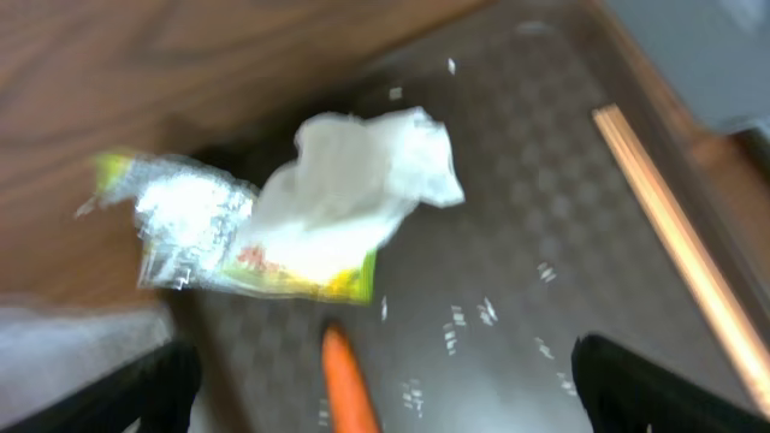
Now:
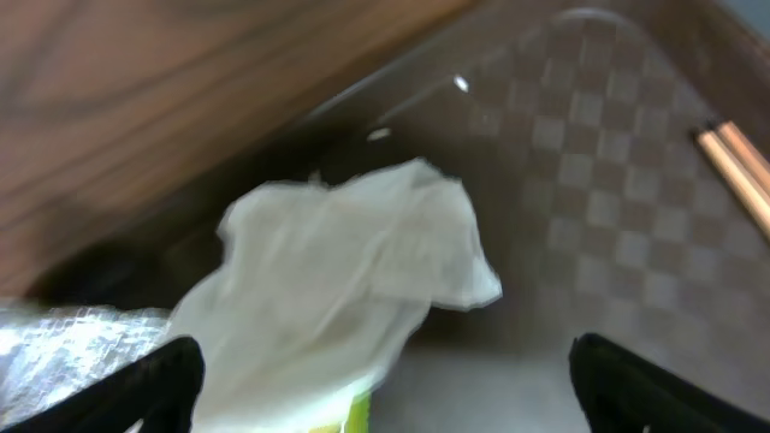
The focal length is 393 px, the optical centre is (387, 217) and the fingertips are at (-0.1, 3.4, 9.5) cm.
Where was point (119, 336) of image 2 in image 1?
[230, 195]
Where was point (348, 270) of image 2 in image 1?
[371, 171]
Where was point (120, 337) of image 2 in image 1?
[231, 196]
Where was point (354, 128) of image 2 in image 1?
[379, 85]
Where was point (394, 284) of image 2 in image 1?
[398, 187]
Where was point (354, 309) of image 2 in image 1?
[373, 195]
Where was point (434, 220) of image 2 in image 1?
[425, 147]
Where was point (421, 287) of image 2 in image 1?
[415, 190]
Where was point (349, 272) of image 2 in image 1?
[371, 172]
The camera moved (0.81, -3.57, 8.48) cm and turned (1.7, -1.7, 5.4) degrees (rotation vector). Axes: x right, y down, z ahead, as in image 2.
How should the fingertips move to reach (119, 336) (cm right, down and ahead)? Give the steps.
Match in image 1: (230, 195)
Lens distortion: small
With the camera's turn undone = (230, 195) rotated by (-1.7, 1.7, -5.4) degrees = (243, 221)
Shift in x = 243 - 119 = 124 px
Pixels from centre = 243 - 387 = -144 px
Depth = (focal length · move right - pixels from centre · move ahead) / shift = (393 · 0.81 - (-144) · 8.48) / 124 = (318.33 - (-1221.12)) / 124 = 1539.45 / 124 = 12.4 cm
Right of the camera ≈ -8.6 cm
Down from the camera ≈ 3.8 cm
Offset = (right, down, depth) - fingertips = (-8.6, 3.8, 12.4) - (-0.1, 3.4, 9.5) = (-8.5, 0.4, 2.9) cm
Is that point where the fingertips would close? no
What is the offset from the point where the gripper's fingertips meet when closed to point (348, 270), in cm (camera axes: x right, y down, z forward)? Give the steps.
Match in image 1: (371, 171)
Lens distortion: small
With the camera's turn undone = (371, 171) rotated by (-1.7, 1.7, -5.4) degrees = (379, 184)
Shift in y = 184 - 270 = -86 px
Pixels from centre = 184 - 217 = -33 px
Depth = (focal length · move down - pixels from centre · move ahead) / shift = (393 · (-3.57) - (-33) · 8.48) / (-86) = (-1403.01 - (-279.84)) / (-86) = -1123.17 / (-86) = 13.1 cm
Right of the camera = (x - centre x) · depth / focal length = (348 - 387) · 13.1 / 393 = -1.3 cm
Down from the camera = (y - centre y) · depth / focal length = (270 - 217) · 13.1 / 393 = 1.8 cm
Offset = (right, down, depth) - fingertips = (-1.3, 1.8, 13.1) - (-0.1, 3.4, 9.5) = (-1.2, -1.6, 3.6) cm
Is that point where the fingertips would close? no
